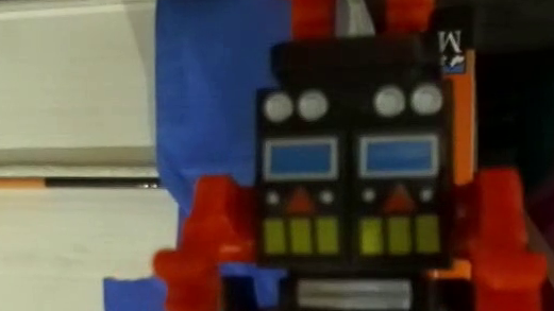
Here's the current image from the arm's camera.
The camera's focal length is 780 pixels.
Question: Work out which of the surface at 544,20 and the surface at 278,52 is closer to the camera.
Answer: the surface at 278,52

Question: what is distance of the surface at 218,76 to the camera
Answer: 8.1 in

Question: What's the range from the camera to the surface at 477,227?
Answer: 5.0 in

